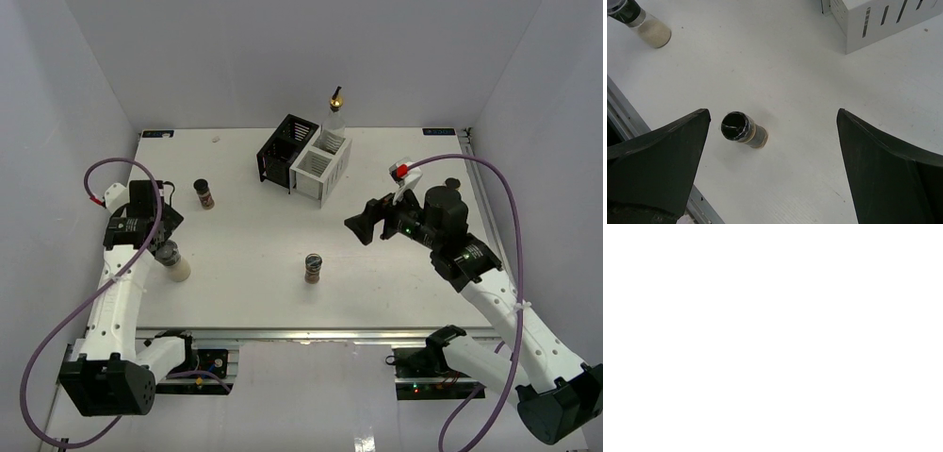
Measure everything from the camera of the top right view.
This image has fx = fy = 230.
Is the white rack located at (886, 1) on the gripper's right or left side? right
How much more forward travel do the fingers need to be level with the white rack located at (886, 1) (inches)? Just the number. 8.8
